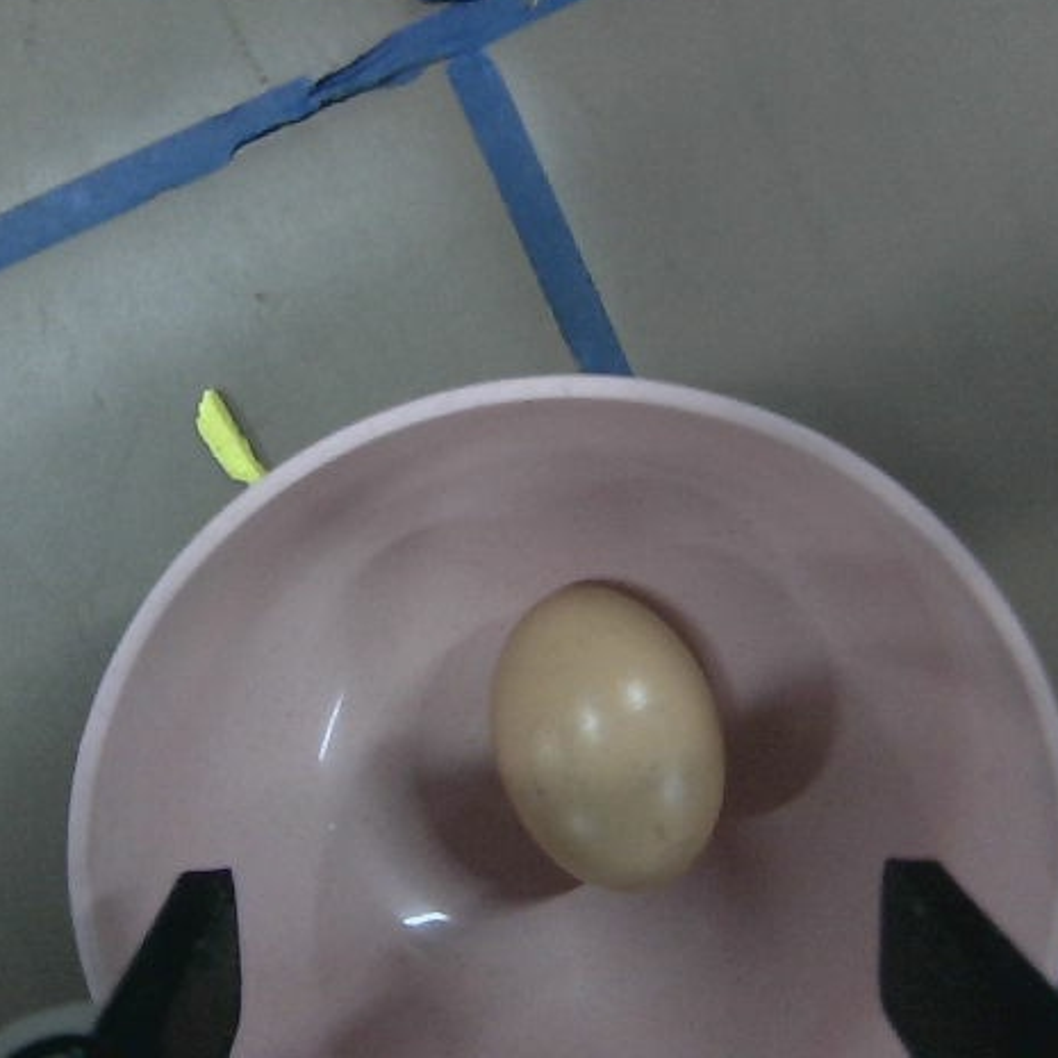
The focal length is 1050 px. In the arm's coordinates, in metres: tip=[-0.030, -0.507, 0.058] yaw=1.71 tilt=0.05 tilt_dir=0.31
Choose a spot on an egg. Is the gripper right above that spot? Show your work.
Egg: at (604, 711)
Spot straight below the gripper: (537, 808)
Error right in the image ~ 0.012 m
Error up in the image ~ 0.019 m
Image right, in the arm's axes = (cos(yaw), sin(yaw)) = (cos(1.71), sin(1.71)) = (-0.139, 0.990)
Image up, in the arm's axes = (-sin(yaw), cos(yaw)) = (-0.990, -0.139)
Move = error right * image right + error up * image up = 0.012 * (-0.139, 0.990) + 0.019 * (-0.990, -0.139) = (-0.020, 0.009) m
Target = tip + move = (-0.030, -0.507) + (-0.020, 0.009) = (-0.050, -0.498) m
Distance to move = sqrt((-0.020)**2 + 0.009**2) = 0.022 m
Lined up (within 0.02 m)? 0.022 >= 0.02, so no
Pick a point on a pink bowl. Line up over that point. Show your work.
Pink bowl: at (290, 729)
Spot straight below the gripper: (537, 808)
Error right in the image ~ -0.047 m
Error up in the image ~ 0.010 m
Image right, in the arm's axes = (cos(yaw), sin(yaw)) = (cos(1.71), sin(1.71)) = (-0.139, 0.990)
Image up, in the arm's axes = (-sin(yaw), cos(yaw)) = (-0.990, -0.139)
Move = error right * image right + error up * image up = -0.047 * (-0.139, 0.990) + 0.010 * (-0.990, -0.139) = (-0.003, -0.048) m
Target = tip + move = (-0.030, -0.507) + (-0.003, -0.048) = (-0.033, -0.555) m
Distance to move = sqrt((-0.003)**2 + (-0.048)**2) = 0.048 m
Lined up already (within 0.02 m)? 0.048 >= 0.02, so no
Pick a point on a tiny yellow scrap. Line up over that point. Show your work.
Tiny yellow scrap: at (219, 431)
Spot straight below the gripper: (537, 808)
Error right in the image ~ -0.061 m
Error up in the image ~ 0.067 m
Image right, in the arm's axes = (cos(yaw), sin(yaw)) = (cos(1.71), sin(1.71)) = (-0.139, 0.990)
Image up, in the arm's axes = (-sin(yaw), cos(yaw)) = (-0.990, -0.139)
Move = error right * image right + error up * image up = -0.061 * (-0.139, 0.990) + 0.067 * (-0.990, -0.139) = (-0.058, -0.070) m
Target = tip + move = (-0.030, -0.507) + (-0.058, -0.070) = (-0.088, -0.577) m
Distance to move = sqrt((-0.058)**2 + (-0.070)**2) = 0.091 m
Lined up already (within 0.02 m)? 0.091 >= 0.02, so no
